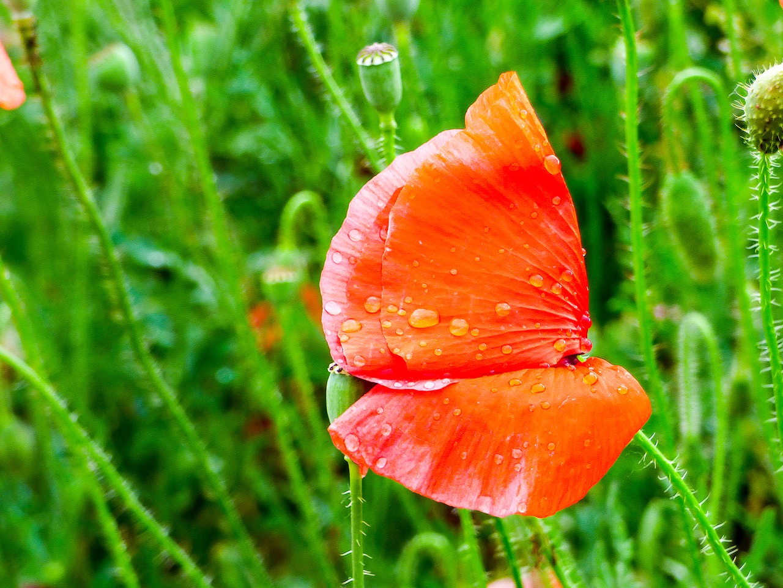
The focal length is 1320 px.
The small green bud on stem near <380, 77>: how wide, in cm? Approx. 0.7 centimeters.
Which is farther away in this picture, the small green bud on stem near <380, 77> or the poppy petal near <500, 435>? The small green bud on stem.
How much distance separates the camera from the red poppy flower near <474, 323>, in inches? Approx. 7.5 inches.
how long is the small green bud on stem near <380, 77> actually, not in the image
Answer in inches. Approx. 0.5 inches.
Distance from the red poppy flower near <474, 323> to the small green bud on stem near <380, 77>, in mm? Approx. 65 millimeters.
